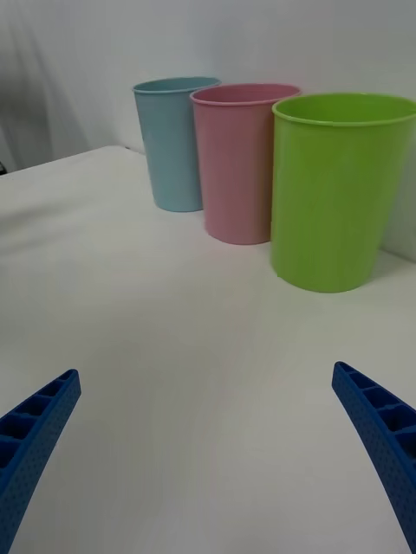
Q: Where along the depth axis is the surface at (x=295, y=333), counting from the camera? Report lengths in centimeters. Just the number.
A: 41.3
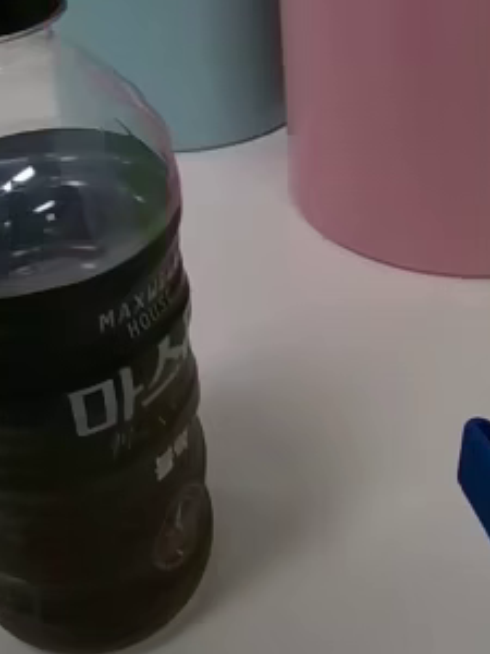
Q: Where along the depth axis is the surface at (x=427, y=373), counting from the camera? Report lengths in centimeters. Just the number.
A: 31.0
